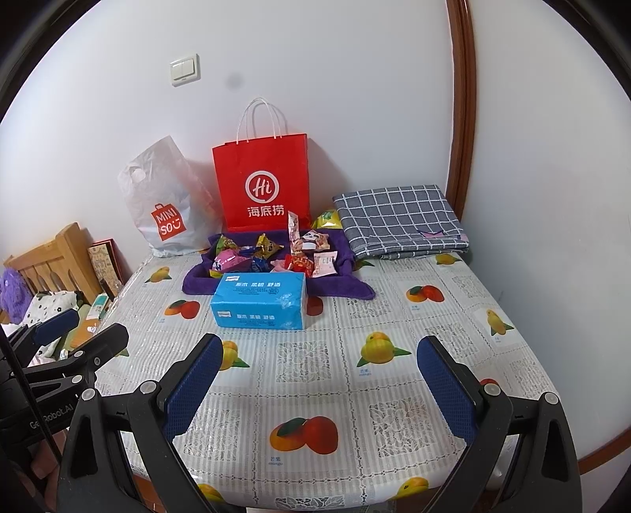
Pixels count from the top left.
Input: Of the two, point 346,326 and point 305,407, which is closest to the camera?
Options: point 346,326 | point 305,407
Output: point 305,407
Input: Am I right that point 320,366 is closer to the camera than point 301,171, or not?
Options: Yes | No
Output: Yes
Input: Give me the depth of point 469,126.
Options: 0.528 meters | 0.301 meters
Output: 0.528 meters
